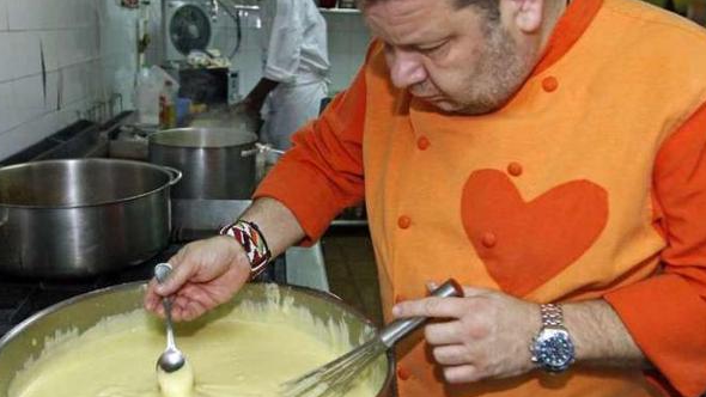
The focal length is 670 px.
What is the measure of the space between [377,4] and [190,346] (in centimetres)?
63

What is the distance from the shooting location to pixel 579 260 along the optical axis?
0.88 metres

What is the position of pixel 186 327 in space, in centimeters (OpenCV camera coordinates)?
(-28, 22, 112)

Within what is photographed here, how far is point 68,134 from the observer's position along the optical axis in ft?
7.47

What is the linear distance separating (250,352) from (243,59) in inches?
166

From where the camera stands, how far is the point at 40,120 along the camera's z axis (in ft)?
6.81

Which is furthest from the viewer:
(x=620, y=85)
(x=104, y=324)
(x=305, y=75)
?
(x=305, y=75)

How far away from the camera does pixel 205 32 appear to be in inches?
172

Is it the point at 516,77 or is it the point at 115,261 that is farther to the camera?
the point at 115,261

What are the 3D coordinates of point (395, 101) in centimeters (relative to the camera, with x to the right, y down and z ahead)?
(7, -16, 108)

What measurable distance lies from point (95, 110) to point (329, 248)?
212 cm

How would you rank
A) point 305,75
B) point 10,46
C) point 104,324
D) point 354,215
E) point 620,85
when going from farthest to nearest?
point 354,215 → point 305,75 → point 10,46 → point 104,324 → point 620,85

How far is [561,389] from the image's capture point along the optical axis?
3.07 feet

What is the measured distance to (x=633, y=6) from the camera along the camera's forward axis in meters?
0.92

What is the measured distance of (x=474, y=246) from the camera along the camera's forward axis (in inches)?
37.0

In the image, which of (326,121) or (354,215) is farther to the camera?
(354,215)

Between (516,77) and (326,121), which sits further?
(326,121)

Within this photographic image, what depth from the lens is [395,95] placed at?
108 centimetres

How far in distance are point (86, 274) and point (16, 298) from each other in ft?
0.47

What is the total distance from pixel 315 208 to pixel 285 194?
0.20 ft

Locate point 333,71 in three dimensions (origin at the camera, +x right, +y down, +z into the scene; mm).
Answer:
(-155, -976, 5130)

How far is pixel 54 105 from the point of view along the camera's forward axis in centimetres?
223

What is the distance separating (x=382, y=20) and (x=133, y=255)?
0.74m
